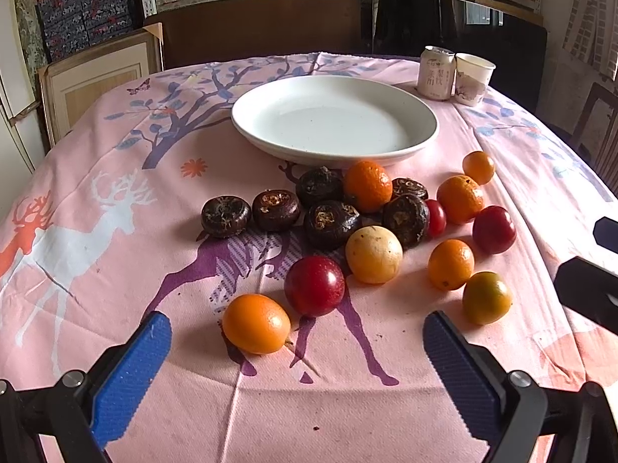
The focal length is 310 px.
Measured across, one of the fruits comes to 0.040 m.
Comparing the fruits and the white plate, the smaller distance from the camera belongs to the fruits.
